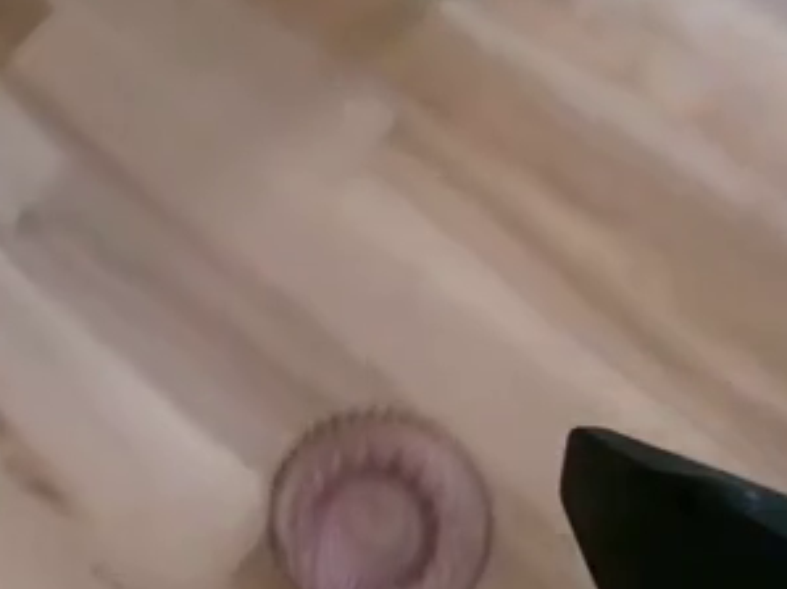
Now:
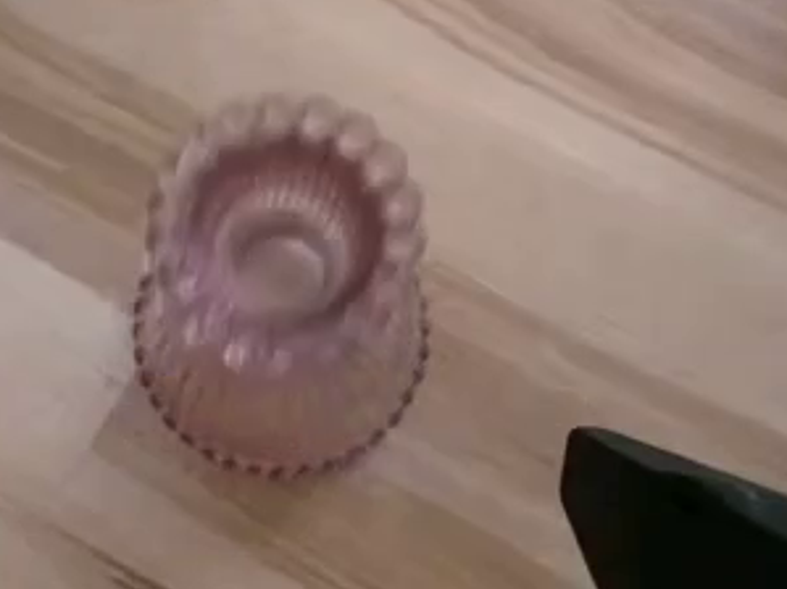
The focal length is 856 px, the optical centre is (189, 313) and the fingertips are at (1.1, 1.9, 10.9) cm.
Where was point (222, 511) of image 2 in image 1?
out of view
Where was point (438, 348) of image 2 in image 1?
[498, 552]
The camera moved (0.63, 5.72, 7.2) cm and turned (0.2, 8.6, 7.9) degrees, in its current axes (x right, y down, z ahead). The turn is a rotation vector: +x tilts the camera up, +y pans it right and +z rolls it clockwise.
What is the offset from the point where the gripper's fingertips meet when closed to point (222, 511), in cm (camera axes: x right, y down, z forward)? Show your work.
In image 1: out of view, so can't triangulate
Depth by eye ≈ 20.1 cm
Right of the camera = (x - centre x) · depth / focal length = (222 - 189) · 20.1 / 856 = 0.8 cm
Down from the camera = (y - centre y) · depth / focal length = (511 - 313) · 20.1 / 856 = 4.6 cm
Offset = (right, down, depth) - fingertips = (0.8, 4.6, 20.1) - (1.1, 1.9, 10.9) = (-0.3, 2.7, 9.2) cm
Is that point where the fingertips would close? no
